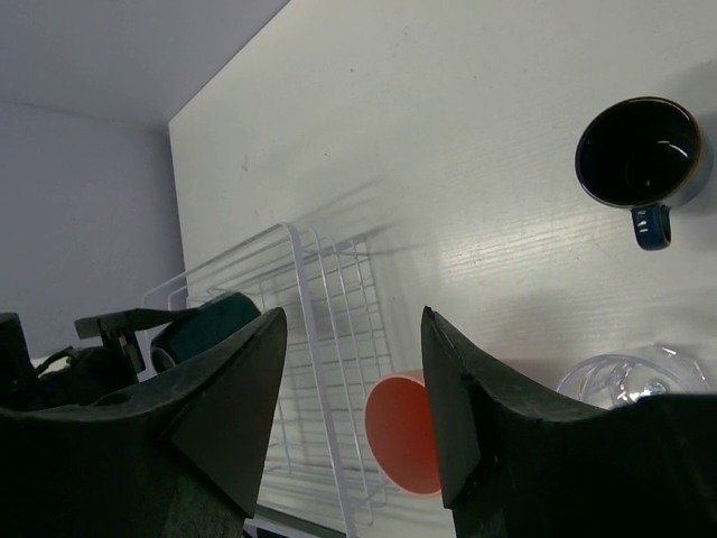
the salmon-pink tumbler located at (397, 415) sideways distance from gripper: Right: 29 mm.
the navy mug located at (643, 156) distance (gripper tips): 273 mm.
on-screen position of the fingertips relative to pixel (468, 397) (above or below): Above.
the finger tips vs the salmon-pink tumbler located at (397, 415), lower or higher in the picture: Higher.
